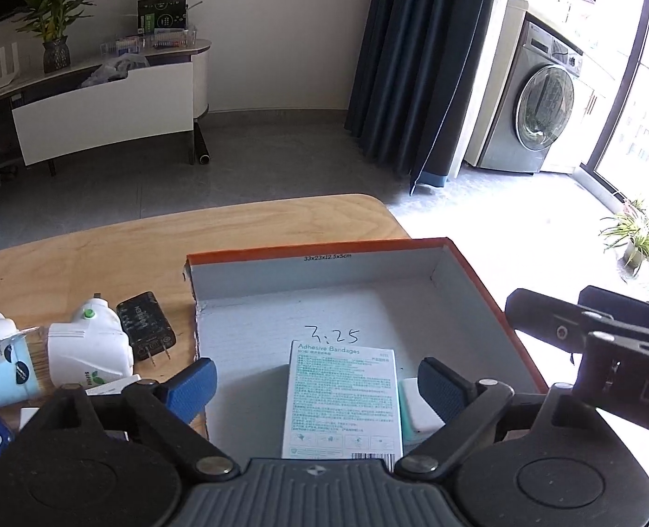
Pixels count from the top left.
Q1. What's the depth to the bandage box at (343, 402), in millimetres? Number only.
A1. 190

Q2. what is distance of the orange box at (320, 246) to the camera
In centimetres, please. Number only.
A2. 27.0

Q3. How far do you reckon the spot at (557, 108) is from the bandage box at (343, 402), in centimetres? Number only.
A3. 185.8

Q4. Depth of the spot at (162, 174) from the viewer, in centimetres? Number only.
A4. 109.6

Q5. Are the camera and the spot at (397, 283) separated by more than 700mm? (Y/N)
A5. N

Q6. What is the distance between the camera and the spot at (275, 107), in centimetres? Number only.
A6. 144.3

